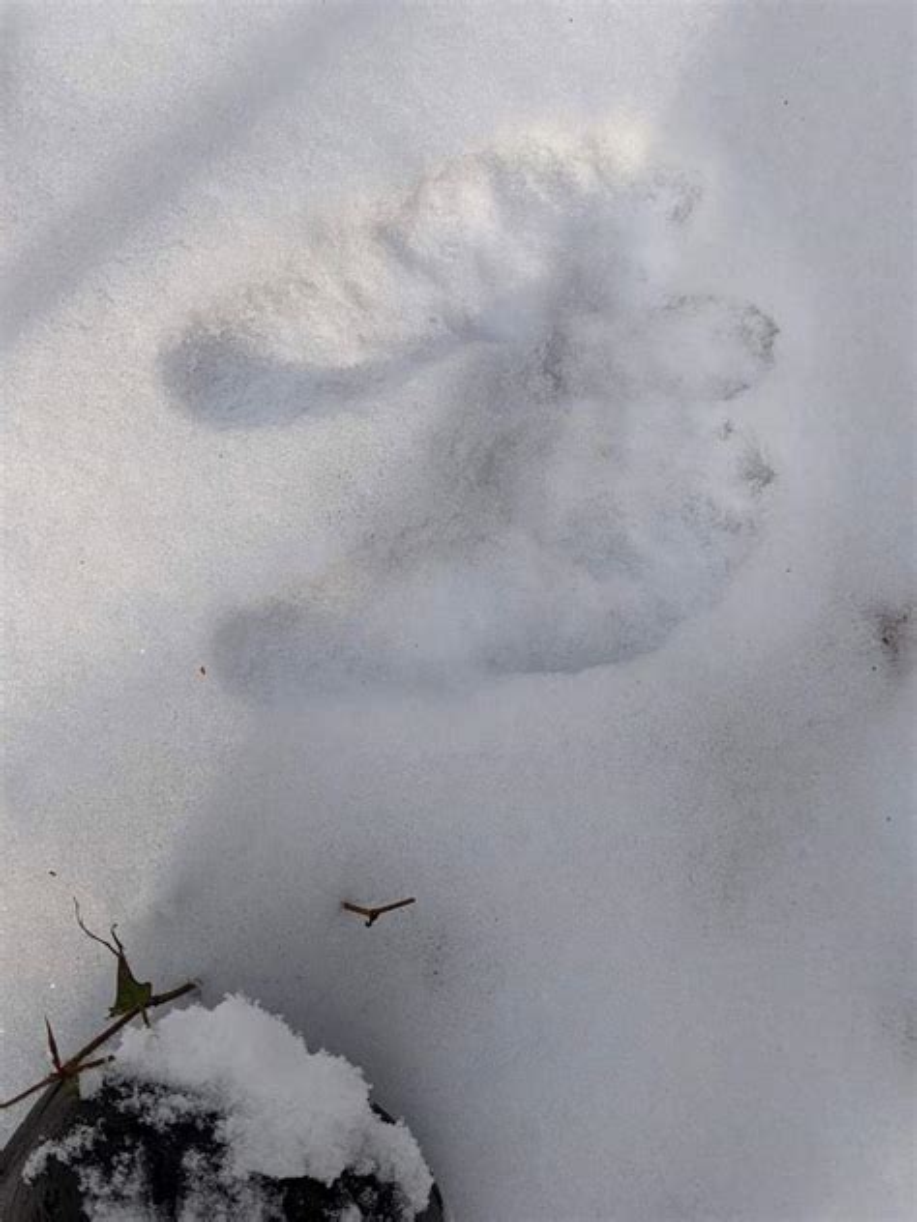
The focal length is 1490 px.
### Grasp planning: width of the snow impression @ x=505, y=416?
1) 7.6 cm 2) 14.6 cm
2

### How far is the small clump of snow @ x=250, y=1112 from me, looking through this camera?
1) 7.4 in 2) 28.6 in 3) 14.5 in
3

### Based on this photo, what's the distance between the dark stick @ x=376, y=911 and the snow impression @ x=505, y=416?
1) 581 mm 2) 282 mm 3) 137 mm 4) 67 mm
3

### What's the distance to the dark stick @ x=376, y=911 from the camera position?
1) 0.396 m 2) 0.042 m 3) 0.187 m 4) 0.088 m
1

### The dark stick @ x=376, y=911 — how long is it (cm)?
1.9 cm.

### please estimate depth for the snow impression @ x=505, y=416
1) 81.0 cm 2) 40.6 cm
2

